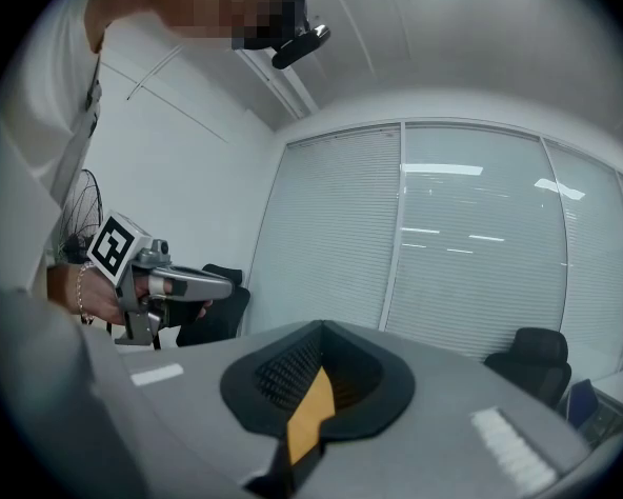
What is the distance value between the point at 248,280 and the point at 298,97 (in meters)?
1.823

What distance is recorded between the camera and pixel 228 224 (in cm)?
136.3

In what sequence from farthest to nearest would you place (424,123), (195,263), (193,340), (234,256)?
1. (234,256)
2. (195,263)
3. (193,340)
4. (424,123)

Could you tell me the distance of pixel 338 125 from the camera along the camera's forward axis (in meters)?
1.135

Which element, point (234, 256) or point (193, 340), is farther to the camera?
point (234, 256)

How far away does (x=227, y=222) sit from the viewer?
53.29 inches

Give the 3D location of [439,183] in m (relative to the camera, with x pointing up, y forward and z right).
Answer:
(0.375, 0.701, 0.723)

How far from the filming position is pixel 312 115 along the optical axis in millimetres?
1336

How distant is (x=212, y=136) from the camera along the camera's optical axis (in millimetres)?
1090

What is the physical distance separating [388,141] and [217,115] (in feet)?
4.855

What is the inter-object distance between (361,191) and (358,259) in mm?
442

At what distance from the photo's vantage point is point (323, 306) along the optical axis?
3.125ft

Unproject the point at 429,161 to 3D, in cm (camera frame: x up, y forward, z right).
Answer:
(53.8, 74.0, 71.4)

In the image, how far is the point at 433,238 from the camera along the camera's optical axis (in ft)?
2.276

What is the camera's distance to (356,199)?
96.2 centimetres

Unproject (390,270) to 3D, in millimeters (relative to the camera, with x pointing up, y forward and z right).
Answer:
(-111, 773, 416)

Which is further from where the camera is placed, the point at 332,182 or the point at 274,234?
the point at 274,234

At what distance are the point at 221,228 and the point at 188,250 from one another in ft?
1.076

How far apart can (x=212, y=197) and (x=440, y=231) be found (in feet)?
5.405

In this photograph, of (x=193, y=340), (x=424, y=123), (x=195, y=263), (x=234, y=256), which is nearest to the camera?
(x=424, y=123)

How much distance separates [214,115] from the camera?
1.043 m

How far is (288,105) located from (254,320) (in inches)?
80.05
